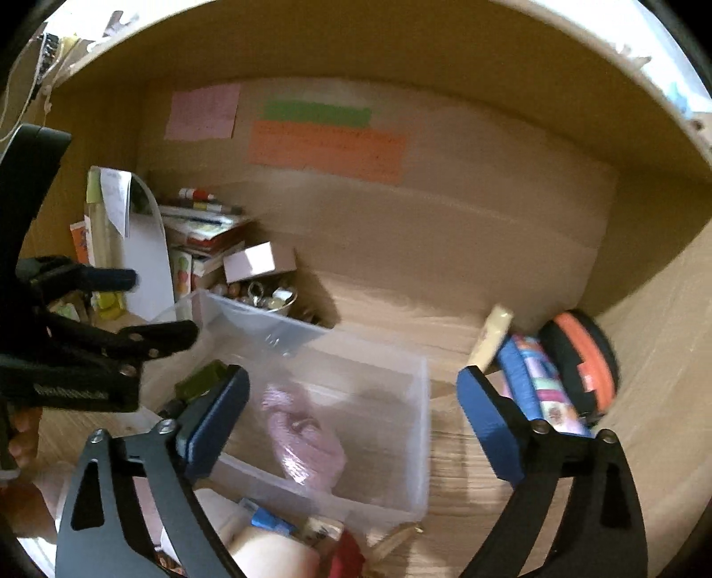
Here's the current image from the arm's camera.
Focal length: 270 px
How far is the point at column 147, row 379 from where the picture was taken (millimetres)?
209 millimetres
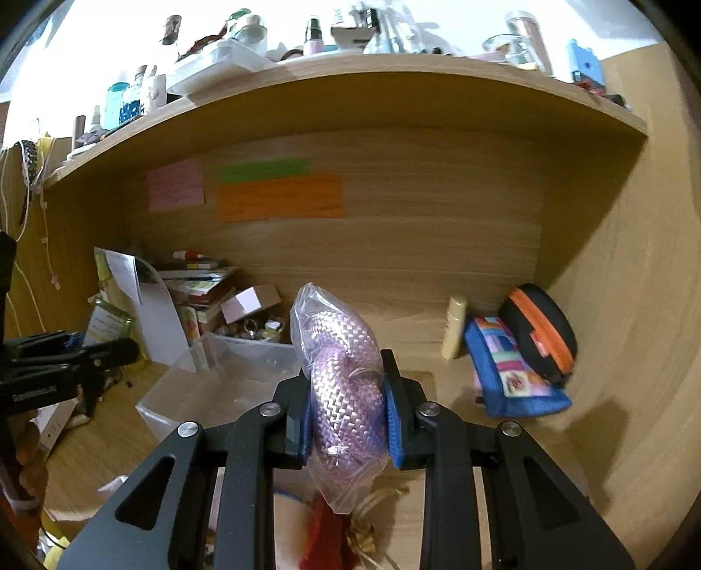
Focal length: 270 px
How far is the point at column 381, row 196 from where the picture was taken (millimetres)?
367 millimetres
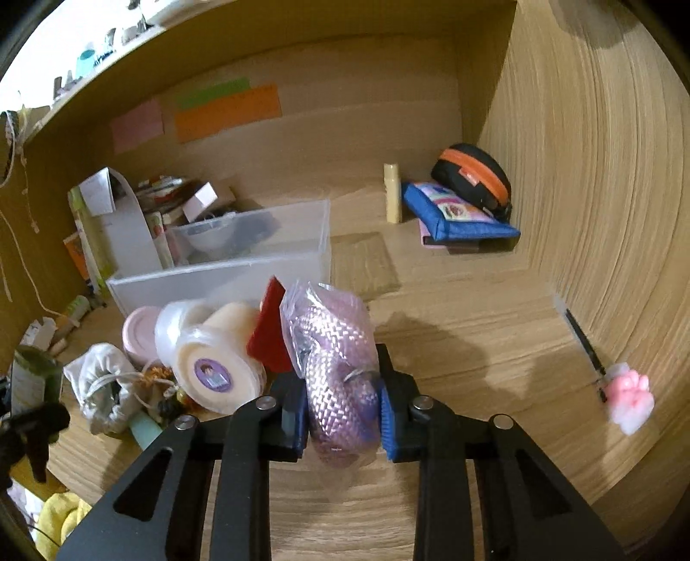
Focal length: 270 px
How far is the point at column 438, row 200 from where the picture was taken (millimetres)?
325 millimetres
